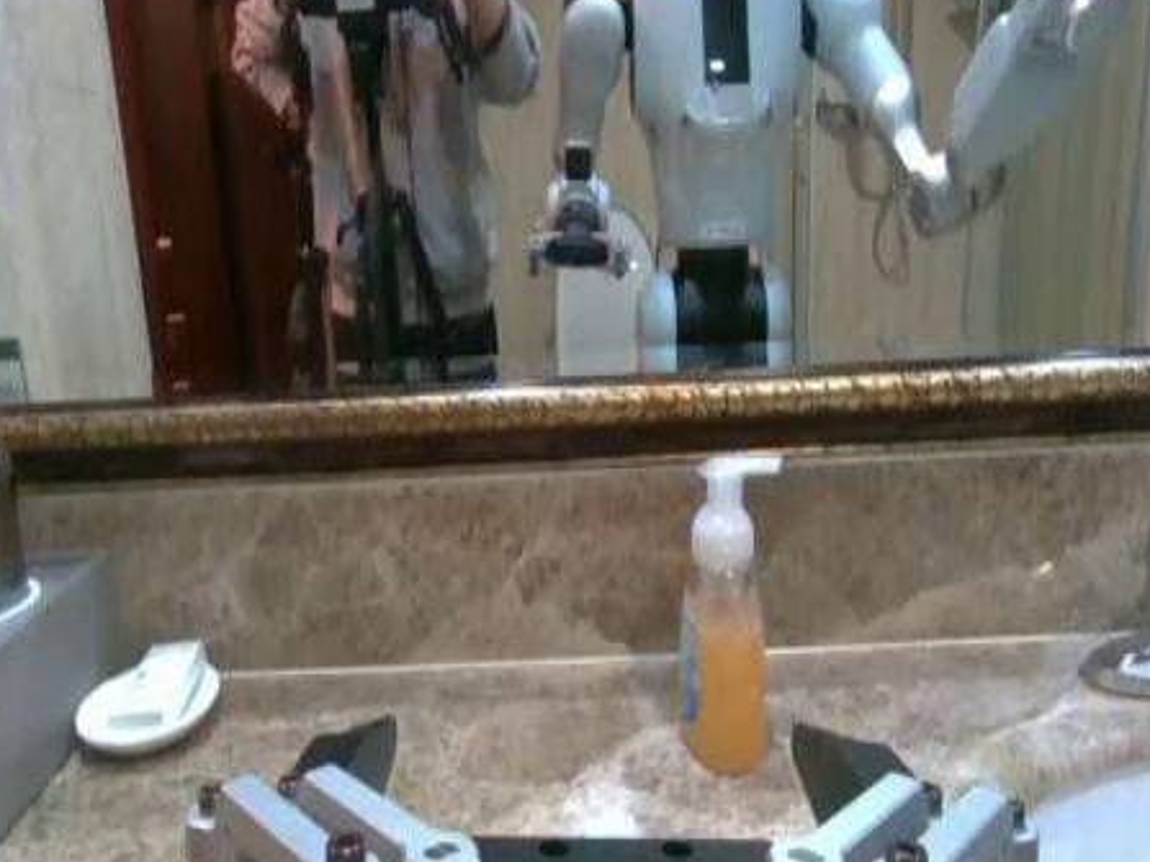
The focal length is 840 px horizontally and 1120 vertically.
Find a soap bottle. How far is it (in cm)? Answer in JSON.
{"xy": [724, 626], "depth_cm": 53.7}
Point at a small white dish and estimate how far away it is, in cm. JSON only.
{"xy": [145, 708], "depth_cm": 58.5}
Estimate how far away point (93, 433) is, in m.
0.620
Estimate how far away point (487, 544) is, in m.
0.644
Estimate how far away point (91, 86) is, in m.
1.174
